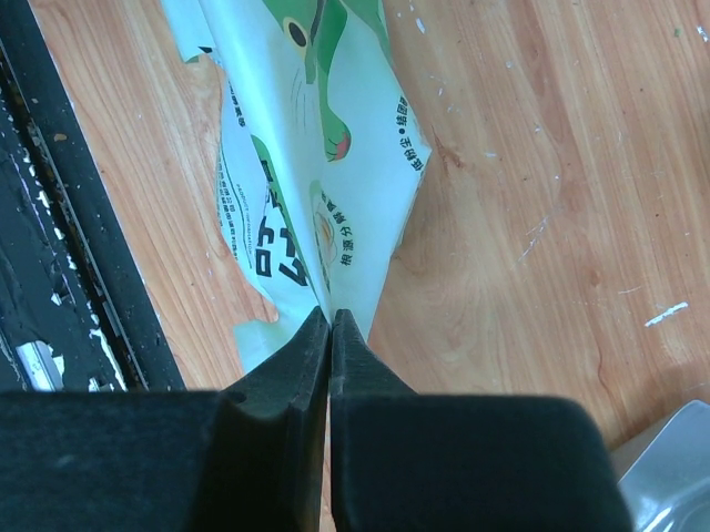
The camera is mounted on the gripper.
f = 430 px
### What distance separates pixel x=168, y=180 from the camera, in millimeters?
261 millimeters

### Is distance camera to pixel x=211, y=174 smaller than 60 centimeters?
Yes

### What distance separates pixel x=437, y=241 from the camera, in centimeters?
25.6 centimeters

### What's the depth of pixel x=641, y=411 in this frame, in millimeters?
260 millimeters

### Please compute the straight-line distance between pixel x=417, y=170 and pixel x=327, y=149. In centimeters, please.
3.5 centimeters

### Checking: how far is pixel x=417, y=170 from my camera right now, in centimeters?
16.1 centimeters

